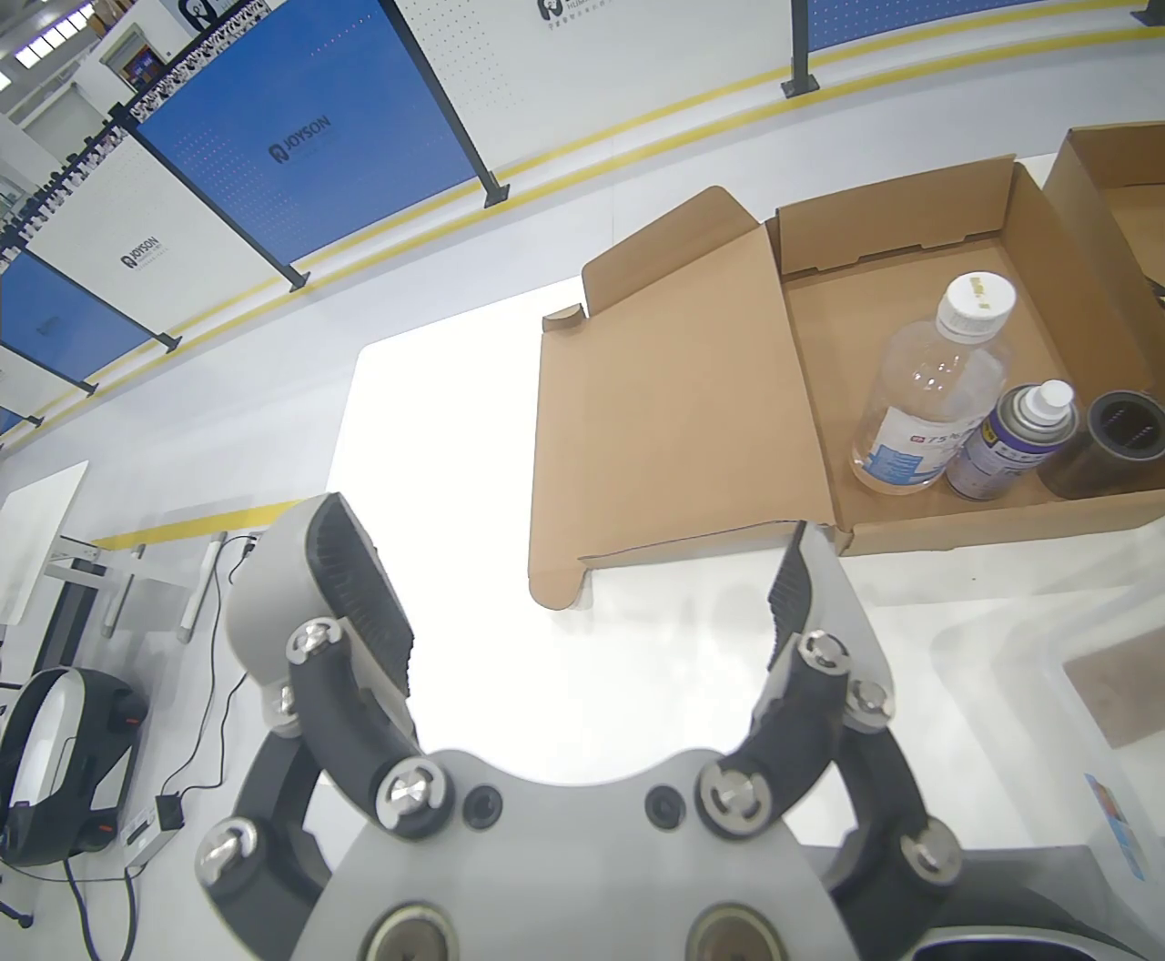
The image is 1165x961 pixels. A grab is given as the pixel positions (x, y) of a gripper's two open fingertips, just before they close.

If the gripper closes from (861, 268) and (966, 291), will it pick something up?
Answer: No

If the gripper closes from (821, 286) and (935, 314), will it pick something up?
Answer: No

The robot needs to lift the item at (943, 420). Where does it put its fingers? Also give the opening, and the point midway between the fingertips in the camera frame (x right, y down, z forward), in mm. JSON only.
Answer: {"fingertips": [[881, 325], [1028, 380]], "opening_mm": 74, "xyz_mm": [196, -78, 216]}

